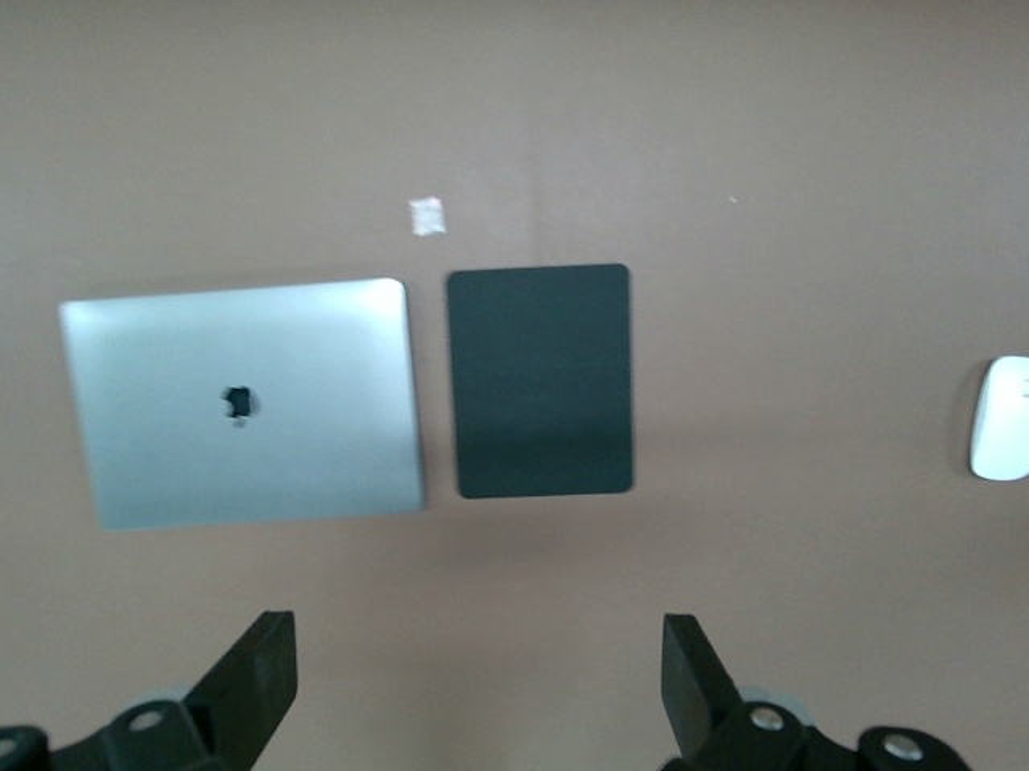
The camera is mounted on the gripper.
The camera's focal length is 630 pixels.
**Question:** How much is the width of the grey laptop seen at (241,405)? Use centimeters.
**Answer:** approximately 21.1 centimeters

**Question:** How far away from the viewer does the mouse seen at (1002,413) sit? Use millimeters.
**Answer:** approximately 546 millimeters

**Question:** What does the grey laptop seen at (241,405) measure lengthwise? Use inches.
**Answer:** approximately 12.1 inches

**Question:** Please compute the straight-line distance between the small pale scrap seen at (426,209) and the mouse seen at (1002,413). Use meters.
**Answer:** approximately 0.538 meters

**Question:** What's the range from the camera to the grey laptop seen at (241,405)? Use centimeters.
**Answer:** approximately 55.9 centimeters

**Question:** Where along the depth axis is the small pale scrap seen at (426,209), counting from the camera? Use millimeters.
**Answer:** approximately 541 millimeters

